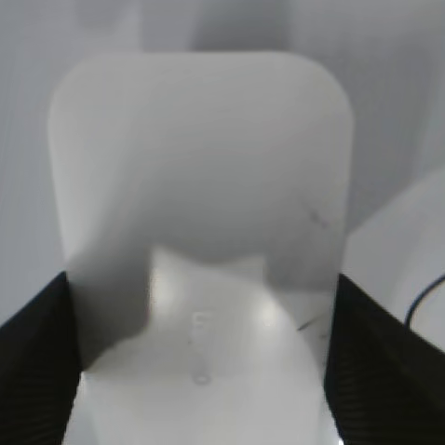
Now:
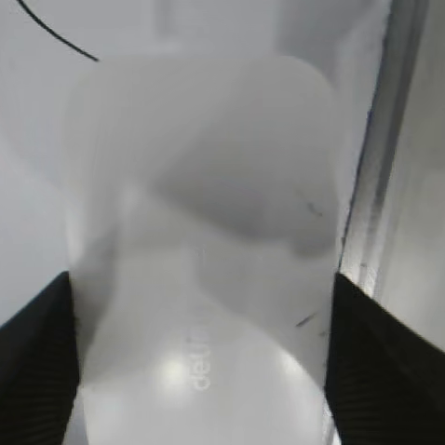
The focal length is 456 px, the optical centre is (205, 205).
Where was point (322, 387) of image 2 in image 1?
moved
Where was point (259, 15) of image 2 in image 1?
out of view
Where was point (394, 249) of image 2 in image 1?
out of view
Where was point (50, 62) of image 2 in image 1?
hidden
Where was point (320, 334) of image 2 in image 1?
moved
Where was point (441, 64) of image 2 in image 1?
out of view
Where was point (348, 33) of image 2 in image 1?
out of view
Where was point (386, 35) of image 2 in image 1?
out of view
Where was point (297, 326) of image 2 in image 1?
moved
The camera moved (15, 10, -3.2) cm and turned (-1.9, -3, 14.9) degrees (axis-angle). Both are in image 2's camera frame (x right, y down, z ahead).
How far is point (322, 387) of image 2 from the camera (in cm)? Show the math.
In image 1: it moved, so can't triangulate
Depth by eye ≈ 11.1 cm
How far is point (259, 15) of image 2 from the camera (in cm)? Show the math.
In image 1: out of view, so can't triangulate
Depth by eye ≈ 18.8 cm
